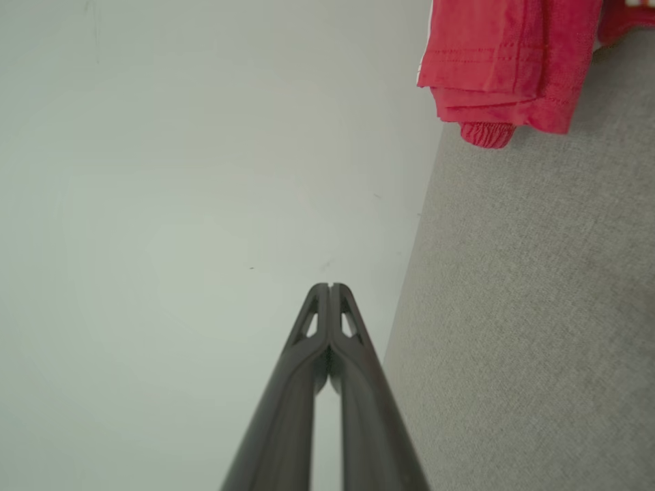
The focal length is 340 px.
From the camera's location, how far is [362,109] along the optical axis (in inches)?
13.17

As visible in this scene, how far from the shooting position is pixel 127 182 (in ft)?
1.232

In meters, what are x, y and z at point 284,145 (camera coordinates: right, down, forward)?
(-0.045, -0.104, 0.352)

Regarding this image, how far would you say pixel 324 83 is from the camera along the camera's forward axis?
1.082ft

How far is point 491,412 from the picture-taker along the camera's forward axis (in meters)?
0.174

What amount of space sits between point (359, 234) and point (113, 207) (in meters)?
0.283

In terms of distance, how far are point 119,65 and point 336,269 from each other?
12.31 inches

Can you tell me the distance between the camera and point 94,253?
0.405m

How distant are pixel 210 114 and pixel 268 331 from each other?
0.851 ft

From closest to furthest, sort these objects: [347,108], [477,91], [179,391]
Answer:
1. [477,91]
2. [347,108]
3. [179,391]

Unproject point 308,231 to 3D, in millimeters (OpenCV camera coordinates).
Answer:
(-22, -15, 379)

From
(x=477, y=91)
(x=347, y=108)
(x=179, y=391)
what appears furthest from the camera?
(x=179, y=391)

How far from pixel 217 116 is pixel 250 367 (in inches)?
12.18

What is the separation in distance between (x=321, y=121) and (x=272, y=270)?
17.5cm

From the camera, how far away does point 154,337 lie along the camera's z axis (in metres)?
0.438

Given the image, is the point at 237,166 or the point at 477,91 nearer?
the point at 477,91

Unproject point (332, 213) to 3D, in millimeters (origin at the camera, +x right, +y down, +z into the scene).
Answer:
(6, -35, 371)

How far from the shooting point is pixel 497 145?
5.62 inches

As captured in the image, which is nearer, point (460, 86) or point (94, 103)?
point (460, 86)

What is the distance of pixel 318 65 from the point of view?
325 millimetres

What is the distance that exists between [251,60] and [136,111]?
0.441 feet

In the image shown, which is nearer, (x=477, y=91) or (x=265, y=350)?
(x=477, y=91)

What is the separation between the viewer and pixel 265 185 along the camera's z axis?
1.200 feet
